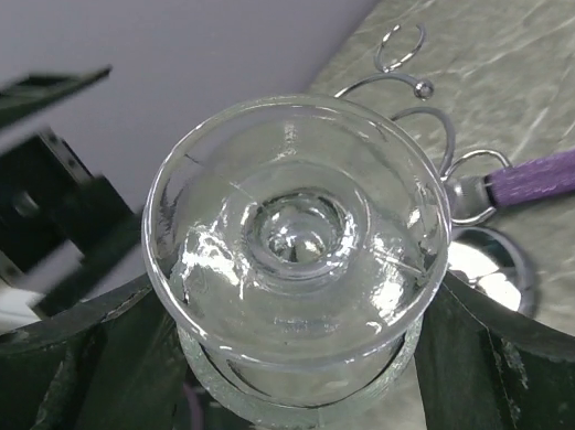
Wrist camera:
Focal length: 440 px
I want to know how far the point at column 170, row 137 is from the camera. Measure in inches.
33.0 inches
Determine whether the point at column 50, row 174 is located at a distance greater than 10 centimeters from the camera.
yes
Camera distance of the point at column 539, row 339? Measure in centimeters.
6.9 centimeters
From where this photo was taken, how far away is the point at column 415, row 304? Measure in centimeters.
9.5 centimeters
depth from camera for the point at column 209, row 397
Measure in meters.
0.644 meters
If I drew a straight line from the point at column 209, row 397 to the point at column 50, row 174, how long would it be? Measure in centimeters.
44.8 centimeters
